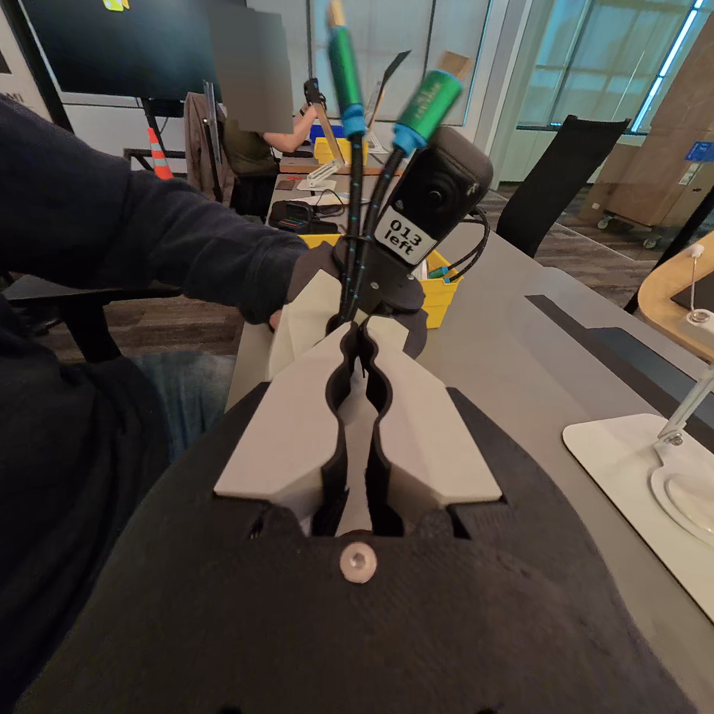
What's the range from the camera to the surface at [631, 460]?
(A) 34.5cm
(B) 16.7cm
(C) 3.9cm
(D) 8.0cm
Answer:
(A) 34.5cm
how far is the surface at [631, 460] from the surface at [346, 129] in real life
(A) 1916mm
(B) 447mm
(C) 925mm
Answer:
(B) 447mm
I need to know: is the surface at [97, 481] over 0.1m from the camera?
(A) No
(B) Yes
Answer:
(B) Yes
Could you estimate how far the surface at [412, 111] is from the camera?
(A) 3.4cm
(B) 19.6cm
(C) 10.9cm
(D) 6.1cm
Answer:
(C) 10.9cm
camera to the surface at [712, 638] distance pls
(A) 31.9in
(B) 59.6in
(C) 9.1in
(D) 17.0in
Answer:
(C) 9.1in
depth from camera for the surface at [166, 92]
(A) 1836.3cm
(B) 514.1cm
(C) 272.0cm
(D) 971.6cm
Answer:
(C) 272.0cm
